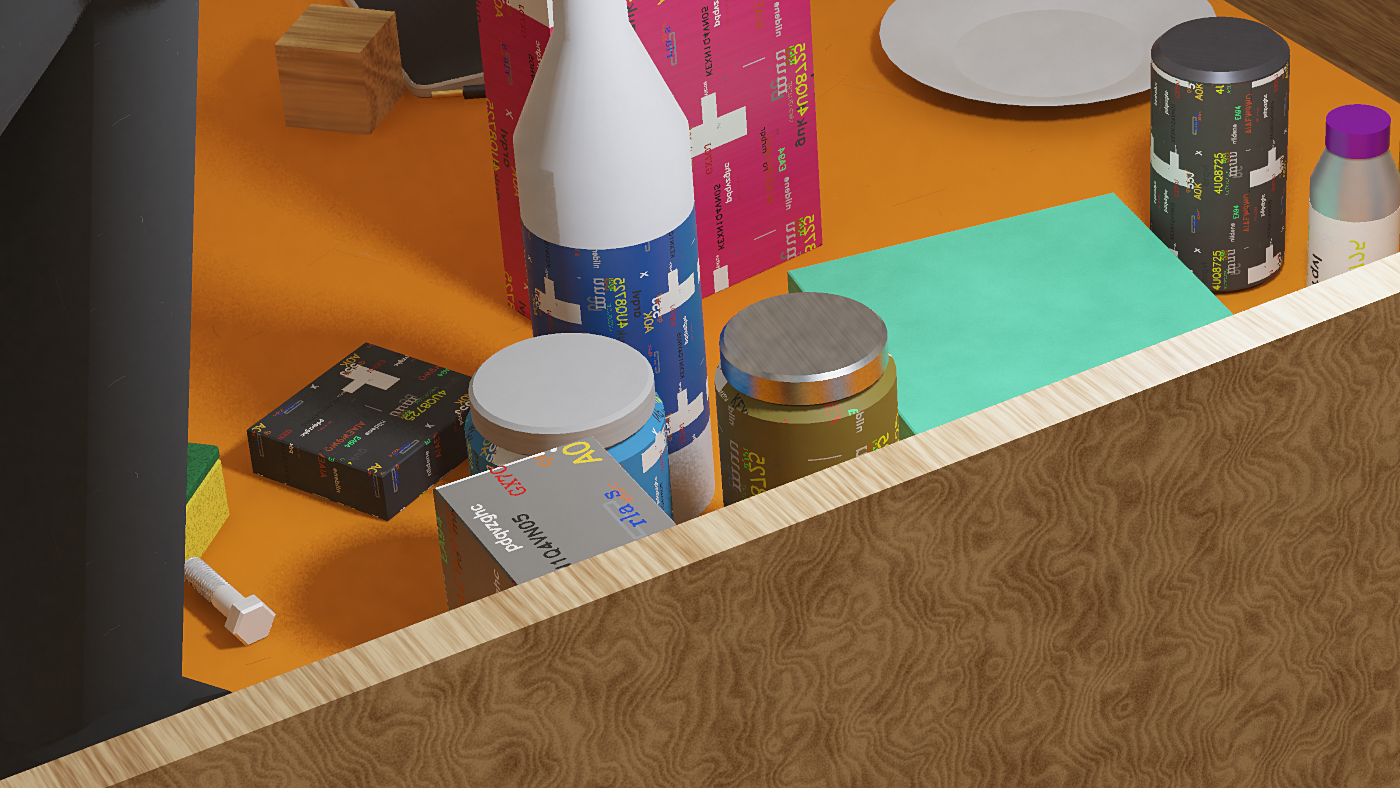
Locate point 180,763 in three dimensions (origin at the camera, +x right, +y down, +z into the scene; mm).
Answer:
(-146, 104, 1005)

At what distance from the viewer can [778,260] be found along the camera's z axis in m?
1.80

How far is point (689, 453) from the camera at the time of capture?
1596mm

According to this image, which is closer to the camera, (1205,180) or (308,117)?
(1205,180)

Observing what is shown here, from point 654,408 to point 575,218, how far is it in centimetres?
9.1

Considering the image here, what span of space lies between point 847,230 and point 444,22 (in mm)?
332

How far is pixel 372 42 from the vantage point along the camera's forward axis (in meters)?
1.93

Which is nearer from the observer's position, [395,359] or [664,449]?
[664,449]

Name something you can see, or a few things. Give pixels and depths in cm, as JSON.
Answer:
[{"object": "can", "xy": [1220, 149], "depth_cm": 170.2}, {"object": "bolt", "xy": [230, 602], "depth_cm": 155.7}]

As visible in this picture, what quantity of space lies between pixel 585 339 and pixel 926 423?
18.3 cm

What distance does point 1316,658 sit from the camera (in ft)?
4.06

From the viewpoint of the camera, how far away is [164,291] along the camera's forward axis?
1225 mm

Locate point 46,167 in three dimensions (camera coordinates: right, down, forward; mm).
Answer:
(-218, -76, 1192)

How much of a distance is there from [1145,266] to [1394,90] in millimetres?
1723

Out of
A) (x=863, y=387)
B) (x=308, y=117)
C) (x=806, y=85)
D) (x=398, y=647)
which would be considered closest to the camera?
(x=398, y=647)

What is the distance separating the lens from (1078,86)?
193.3cm

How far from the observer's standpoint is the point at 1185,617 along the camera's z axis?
1193 mm

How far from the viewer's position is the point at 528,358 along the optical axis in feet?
4.93
